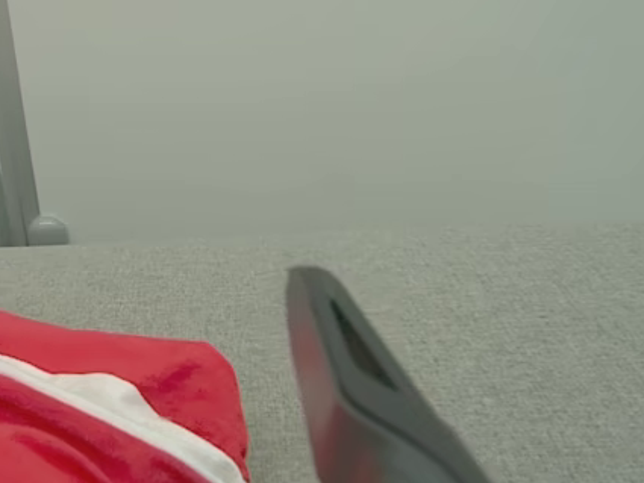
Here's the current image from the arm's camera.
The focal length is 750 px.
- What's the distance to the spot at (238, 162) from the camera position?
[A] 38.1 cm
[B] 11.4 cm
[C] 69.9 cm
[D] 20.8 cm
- C
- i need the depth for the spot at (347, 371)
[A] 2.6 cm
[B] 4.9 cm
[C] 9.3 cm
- C
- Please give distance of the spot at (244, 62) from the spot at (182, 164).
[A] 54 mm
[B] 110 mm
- B
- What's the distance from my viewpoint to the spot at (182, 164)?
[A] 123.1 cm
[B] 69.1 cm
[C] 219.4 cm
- B
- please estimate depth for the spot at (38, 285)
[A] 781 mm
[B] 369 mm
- B
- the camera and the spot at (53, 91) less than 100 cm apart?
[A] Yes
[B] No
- A
